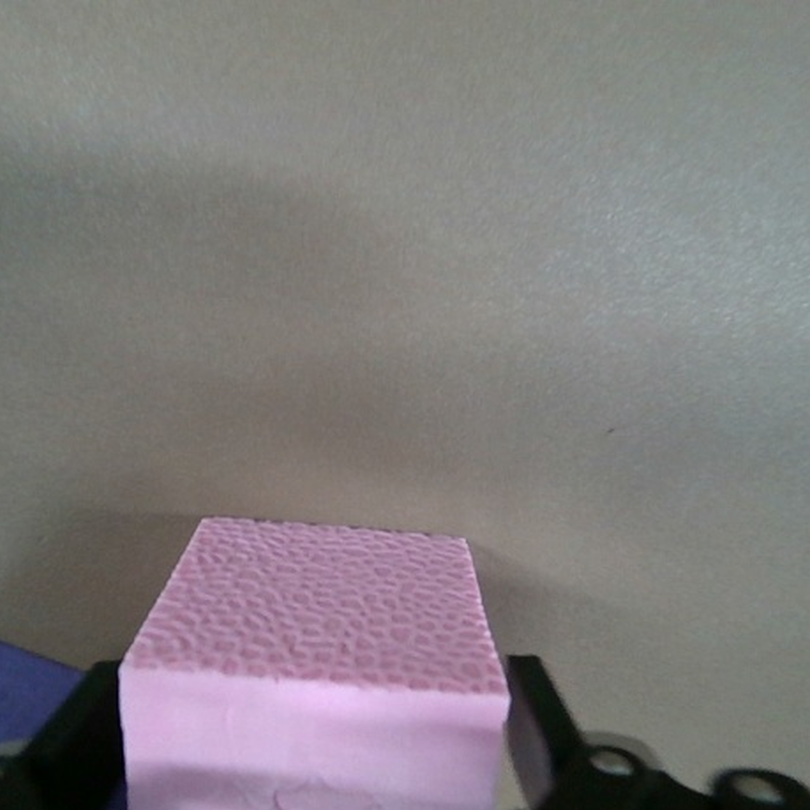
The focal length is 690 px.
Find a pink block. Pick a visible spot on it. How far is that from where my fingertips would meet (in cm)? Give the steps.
Where the fingertips would meet: at (319, 675), depth ≈ 16.4 cm
Pink block: at (315, 696), depth ≈ 10.7 cm
Forward = object depth - fingertip depth = 10.7 - 16.4 = -5.7 cm
Right of the fingertips ≈ 0.3 cm
Down from the fingertips ≈ -1.7 cm
Distance = √(forward² + right² + down²) = √((-5.7)² + 0.3² + (-1.7)²) = 6.0 cm
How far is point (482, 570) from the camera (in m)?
0.160
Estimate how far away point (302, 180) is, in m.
0.139
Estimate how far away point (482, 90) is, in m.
0.135
